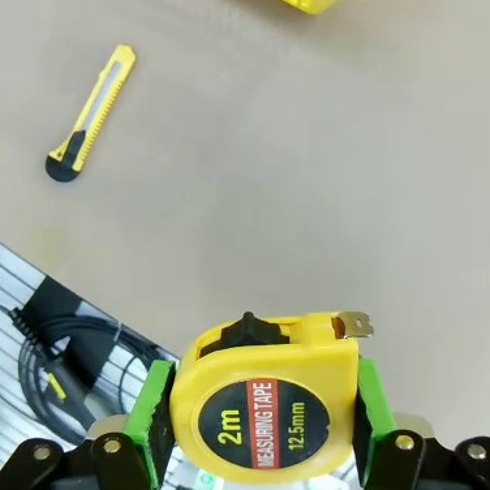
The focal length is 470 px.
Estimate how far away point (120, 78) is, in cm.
41.6
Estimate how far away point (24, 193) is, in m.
0.443
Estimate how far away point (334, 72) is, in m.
0.422
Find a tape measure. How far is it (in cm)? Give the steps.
Location: (265, 389)
Edge pixels: (169, 399), (356, 396)
Apparent size = sqrt((356 - 169)**2 + (399 - 396)**2) = 187 px
True size ~ 5.0 cm
Distance from the camera = focal length * true size / apparent size = 470 * 5.0 / 187 = 12.6 cm
